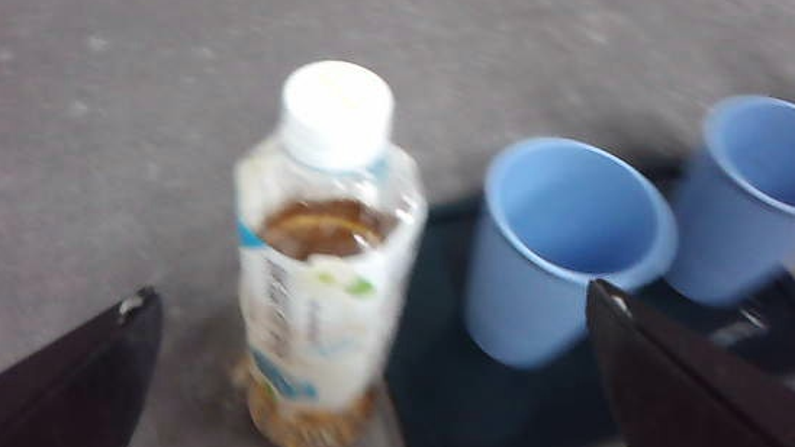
Query: What planar move lines the claw up with the white cap, no forward motion?
Result: left 0.5 inches, then up 0.6 inches
Query: How far is the pale oolong bottle laterally from where the fingertips are?
Result: left 0.6 inches
Query: Report the distance the white cap lies ahead of the fingertips along the gripper's heading.
Result: 2.9 inches
